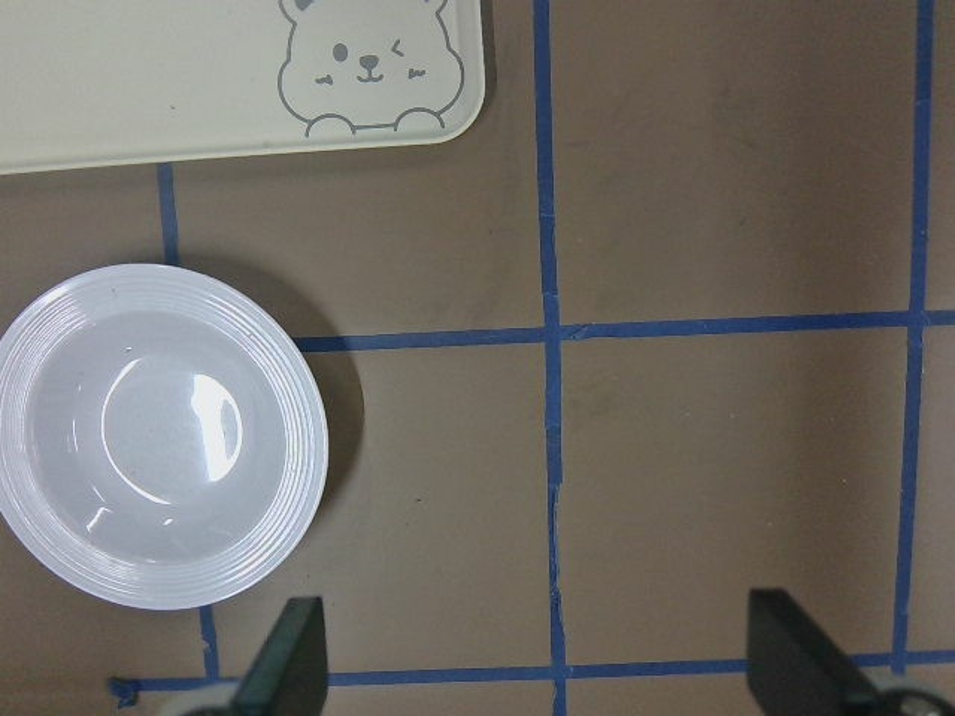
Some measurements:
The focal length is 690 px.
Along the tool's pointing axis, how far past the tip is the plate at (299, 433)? Approximately 27.7 centimeters
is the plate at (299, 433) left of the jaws Yes
